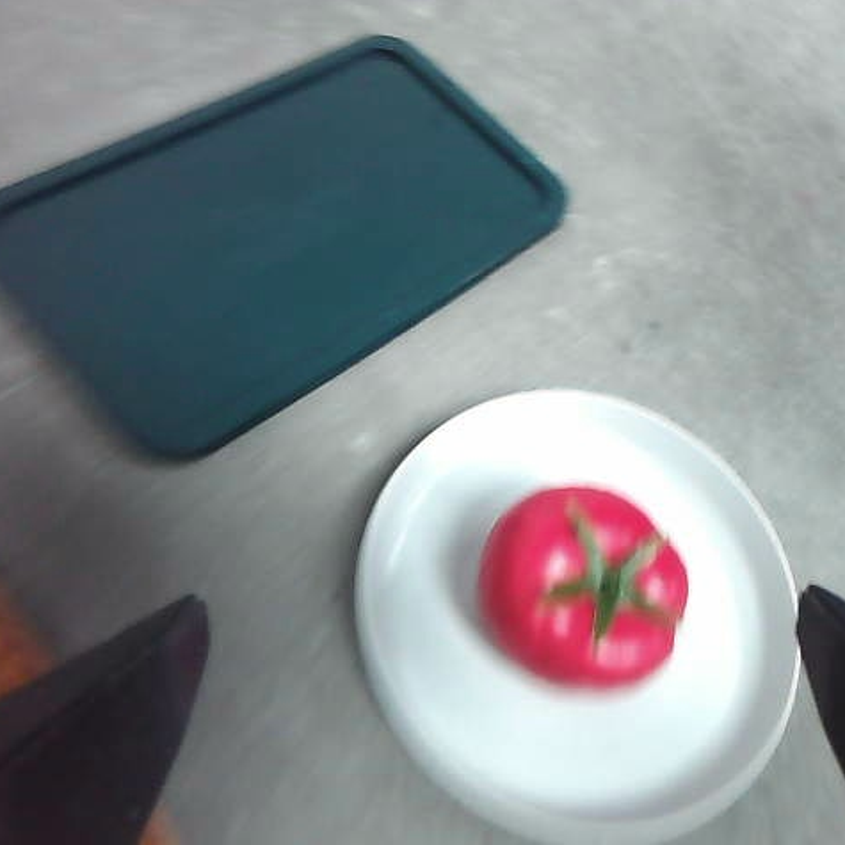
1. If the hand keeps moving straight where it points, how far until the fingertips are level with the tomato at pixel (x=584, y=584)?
14.7 cm
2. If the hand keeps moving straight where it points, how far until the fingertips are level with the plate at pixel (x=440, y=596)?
18.1 cm
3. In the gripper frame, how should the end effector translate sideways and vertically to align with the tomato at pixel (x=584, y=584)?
2.7 cm right; 8.7 cm down
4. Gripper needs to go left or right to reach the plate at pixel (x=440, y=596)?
Left
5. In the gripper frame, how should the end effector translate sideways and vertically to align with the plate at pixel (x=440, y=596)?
2.8 cm left; 11.4 cm down
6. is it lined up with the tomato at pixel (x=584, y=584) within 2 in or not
No
